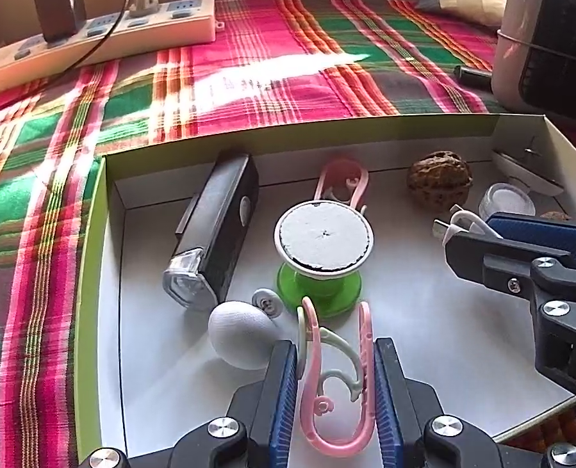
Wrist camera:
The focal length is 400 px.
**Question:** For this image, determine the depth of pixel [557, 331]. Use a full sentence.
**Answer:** Pixel [557, 331] has a depth from the camera of 7.2 cm.

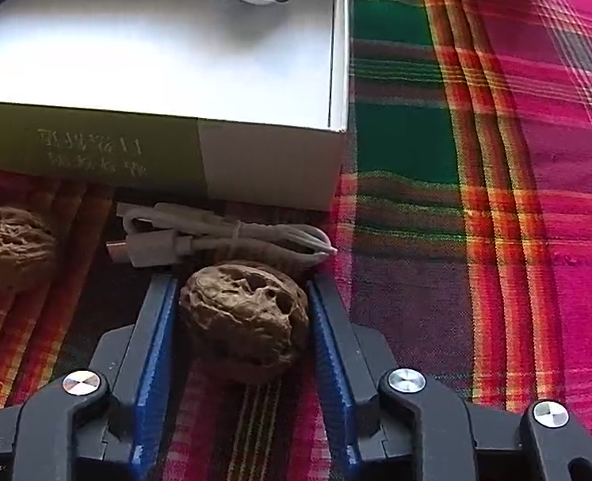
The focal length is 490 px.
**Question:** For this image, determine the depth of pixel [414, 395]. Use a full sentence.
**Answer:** Pixel [414, 395] has a depth from the camera of 8.2 cm.

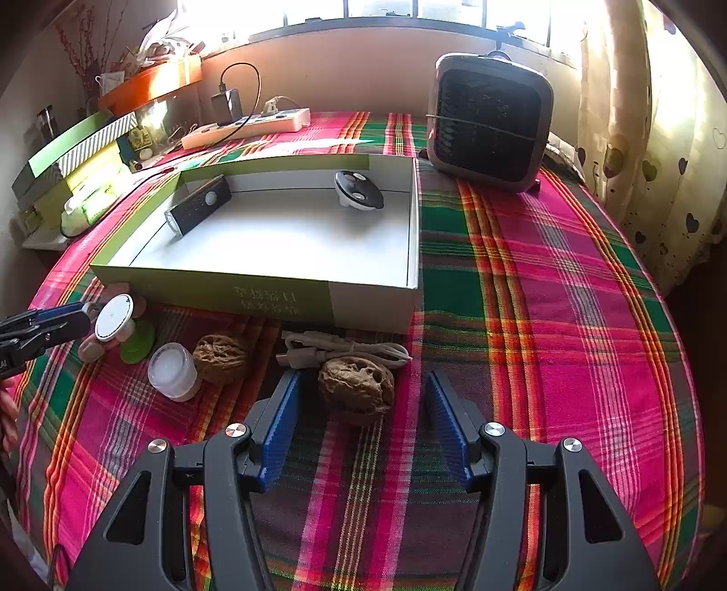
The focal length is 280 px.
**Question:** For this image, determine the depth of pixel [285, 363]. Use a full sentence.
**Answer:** Pixel [285, 363] has a depth from the camera of 13.1 cm.

